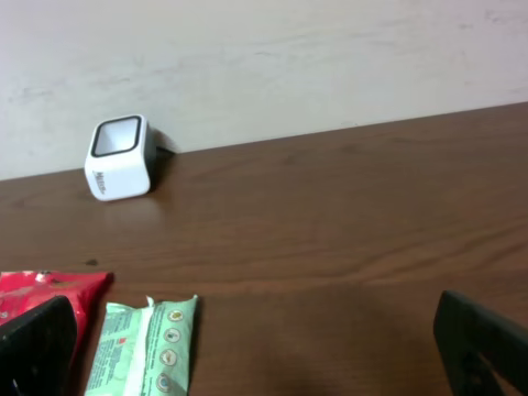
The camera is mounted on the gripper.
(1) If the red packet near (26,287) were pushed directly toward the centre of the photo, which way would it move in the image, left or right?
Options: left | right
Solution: right
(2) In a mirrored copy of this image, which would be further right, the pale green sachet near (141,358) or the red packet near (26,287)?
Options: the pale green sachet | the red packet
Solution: the red packet
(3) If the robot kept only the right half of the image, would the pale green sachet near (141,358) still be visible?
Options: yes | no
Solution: no
